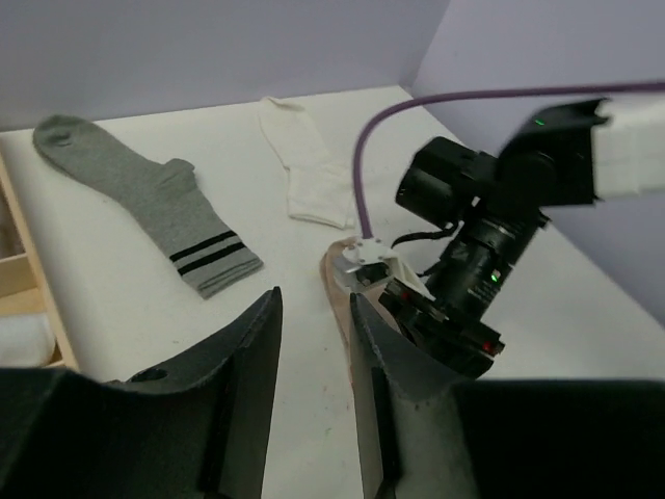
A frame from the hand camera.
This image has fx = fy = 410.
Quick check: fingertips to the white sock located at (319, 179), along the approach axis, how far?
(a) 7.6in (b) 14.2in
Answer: b
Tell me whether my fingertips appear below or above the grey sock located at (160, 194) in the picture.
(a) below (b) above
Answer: a
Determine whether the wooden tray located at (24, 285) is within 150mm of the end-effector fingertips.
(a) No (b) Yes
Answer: a
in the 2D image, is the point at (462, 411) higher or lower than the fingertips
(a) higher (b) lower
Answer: b
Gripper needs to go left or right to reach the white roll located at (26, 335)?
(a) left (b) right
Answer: a
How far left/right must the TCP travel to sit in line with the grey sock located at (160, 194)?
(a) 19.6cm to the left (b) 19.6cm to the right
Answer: a
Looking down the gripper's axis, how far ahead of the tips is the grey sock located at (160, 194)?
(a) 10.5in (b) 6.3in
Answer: a
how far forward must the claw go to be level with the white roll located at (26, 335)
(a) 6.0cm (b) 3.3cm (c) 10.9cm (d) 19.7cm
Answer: a
